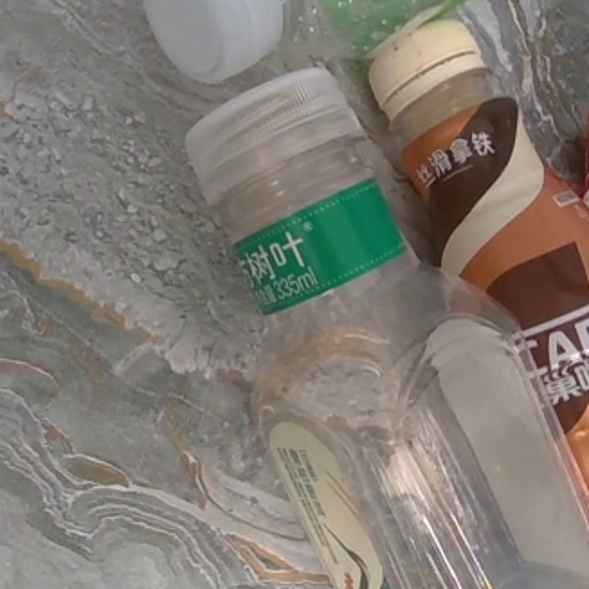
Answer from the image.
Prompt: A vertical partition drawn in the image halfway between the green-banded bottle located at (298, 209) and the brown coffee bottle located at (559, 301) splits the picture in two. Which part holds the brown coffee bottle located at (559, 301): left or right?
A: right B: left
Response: A

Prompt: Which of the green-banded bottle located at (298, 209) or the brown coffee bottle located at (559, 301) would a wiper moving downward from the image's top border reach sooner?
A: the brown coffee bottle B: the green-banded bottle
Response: B

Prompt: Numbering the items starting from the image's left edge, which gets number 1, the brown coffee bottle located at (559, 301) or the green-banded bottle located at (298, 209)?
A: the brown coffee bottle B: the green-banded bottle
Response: B

